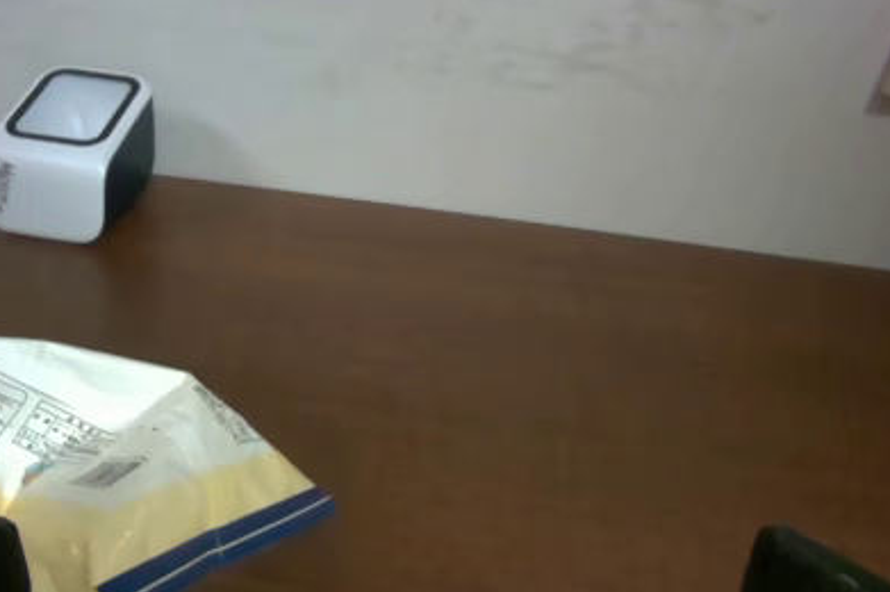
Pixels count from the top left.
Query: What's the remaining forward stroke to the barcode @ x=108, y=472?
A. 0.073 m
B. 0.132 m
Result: B
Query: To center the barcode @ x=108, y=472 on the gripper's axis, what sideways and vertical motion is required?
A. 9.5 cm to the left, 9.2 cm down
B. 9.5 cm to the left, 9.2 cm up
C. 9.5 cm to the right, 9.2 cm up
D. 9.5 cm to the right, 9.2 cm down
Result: A
